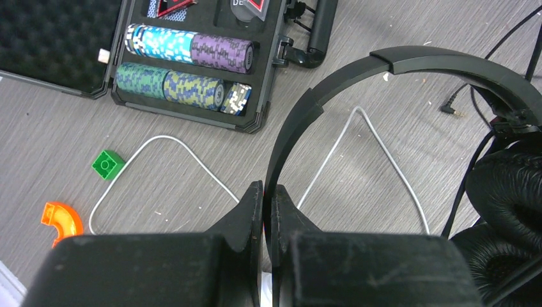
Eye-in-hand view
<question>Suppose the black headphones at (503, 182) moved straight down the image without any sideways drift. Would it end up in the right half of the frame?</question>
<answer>yes</answer>
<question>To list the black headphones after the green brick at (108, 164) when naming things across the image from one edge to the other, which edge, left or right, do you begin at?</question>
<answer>left</answer>
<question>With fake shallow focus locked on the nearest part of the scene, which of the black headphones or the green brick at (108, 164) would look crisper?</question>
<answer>the black headphones</answer>
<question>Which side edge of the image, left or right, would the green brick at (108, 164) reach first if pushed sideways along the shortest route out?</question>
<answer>left</answer>
